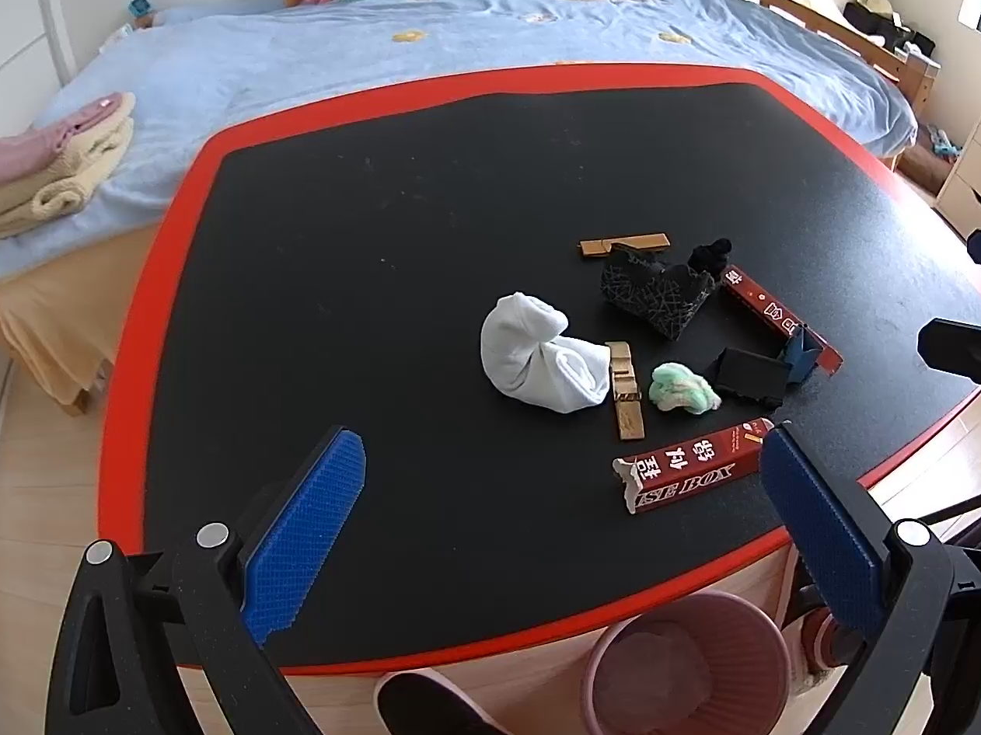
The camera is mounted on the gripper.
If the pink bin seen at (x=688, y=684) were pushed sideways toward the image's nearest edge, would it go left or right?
Right
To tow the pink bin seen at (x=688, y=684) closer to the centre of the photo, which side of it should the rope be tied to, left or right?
Left
